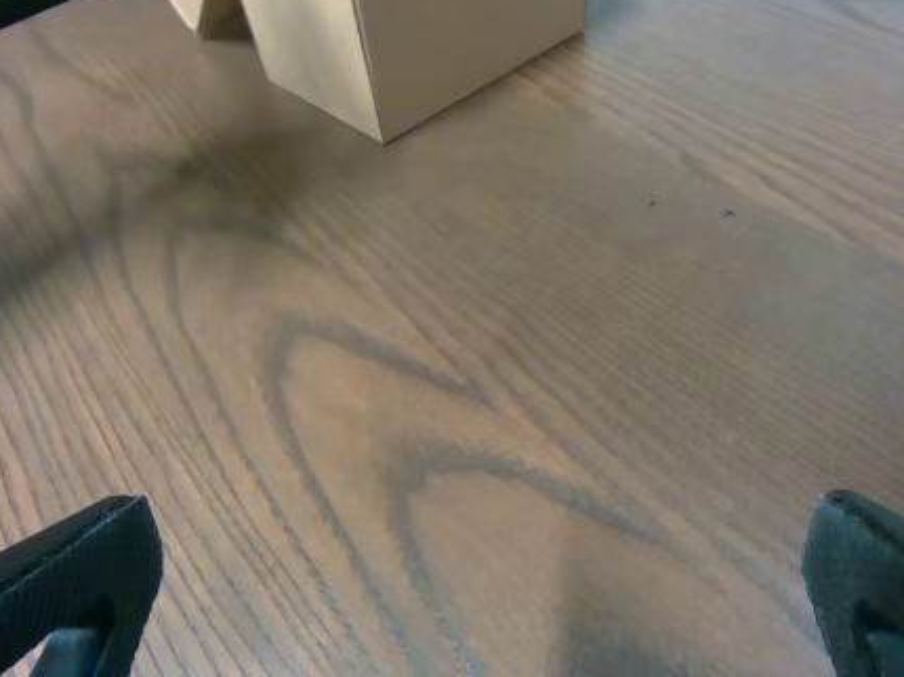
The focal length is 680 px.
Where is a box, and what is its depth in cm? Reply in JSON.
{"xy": [402, 7], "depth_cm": 36.9}
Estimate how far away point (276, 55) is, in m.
0.453
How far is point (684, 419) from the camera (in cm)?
26.3
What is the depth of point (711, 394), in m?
0.269
